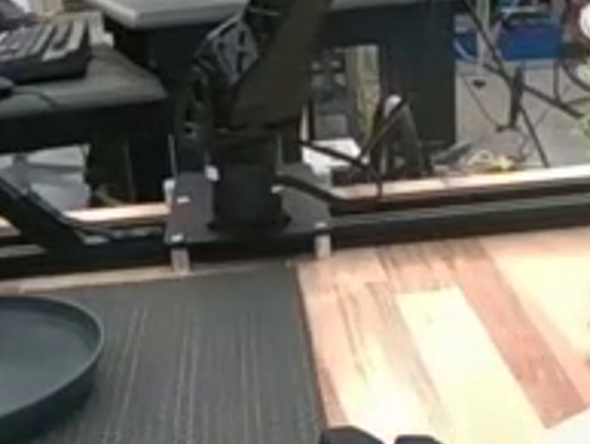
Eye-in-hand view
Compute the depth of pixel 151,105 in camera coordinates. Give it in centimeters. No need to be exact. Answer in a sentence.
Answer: The scene depth at pixel 151,105 is 110 cm.
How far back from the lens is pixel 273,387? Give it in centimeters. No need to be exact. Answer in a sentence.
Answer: Seen from the camera, pixel 273,387 lies at a depth of 53 cm.
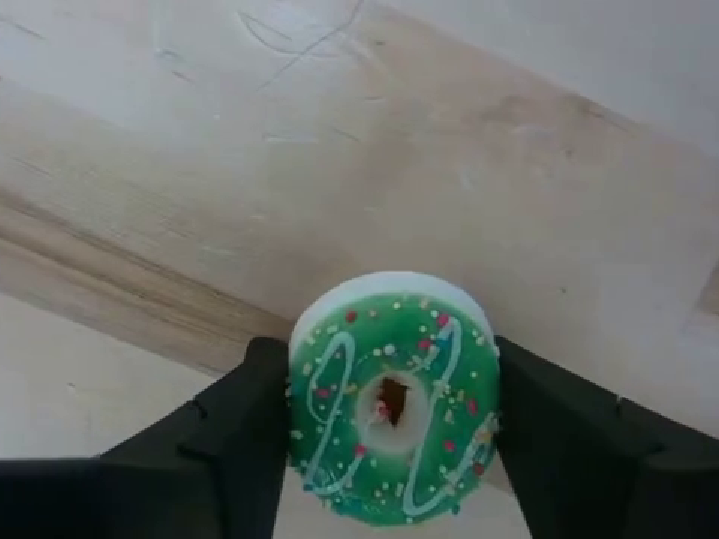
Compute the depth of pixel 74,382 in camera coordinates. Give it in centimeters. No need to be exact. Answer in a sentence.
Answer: The scene depth at pixel 74,382 is 10 cm.
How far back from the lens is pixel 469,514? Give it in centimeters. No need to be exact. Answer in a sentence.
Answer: Seen from the camera, pixel 469,514 lies at a depth of 11 cm.
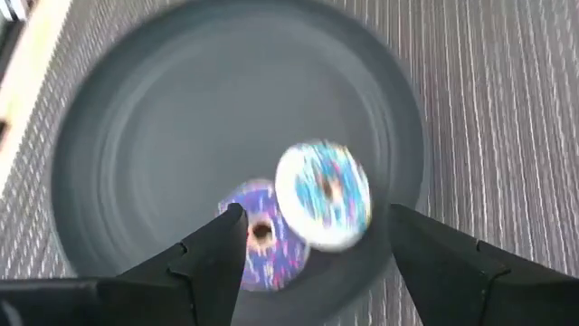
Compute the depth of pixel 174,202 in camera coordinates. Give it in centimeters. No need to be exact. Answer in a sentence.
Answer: The scene depth at pixel 174,202 is 17 cm.
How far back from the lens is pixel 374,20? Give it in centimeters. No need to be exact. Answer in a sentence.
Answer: Seen from the camera, pixel 374,20 lies at a depth of 19 cm.
